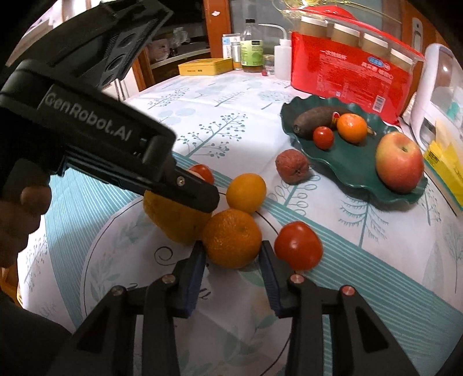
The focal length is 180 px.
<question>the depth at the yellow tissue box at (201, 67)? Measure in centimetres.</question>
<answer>46.6 centimetres</answer>
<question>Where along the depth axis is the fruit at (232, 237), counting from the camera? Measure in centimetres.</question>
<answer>10.2 centimetres</answer>
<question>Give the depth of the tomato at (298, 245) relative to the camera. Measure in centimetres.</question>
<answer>10.6 centimetres</answer>
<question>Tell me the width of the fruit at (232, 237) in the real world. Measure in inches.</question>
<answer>1.4 inches</answer>
